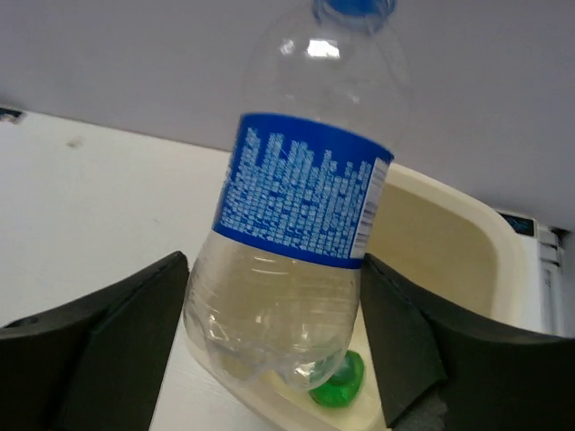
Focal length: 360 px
The depth of the point at 308,340 is 14 cm.
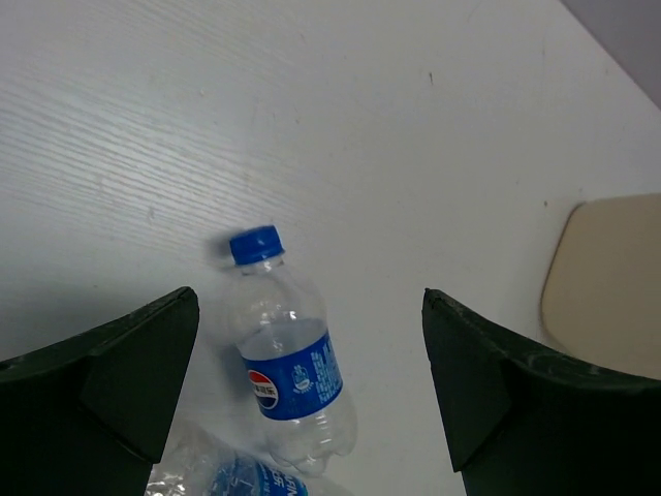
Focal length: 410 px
The depth of the point at 24,70 is 21 cm.
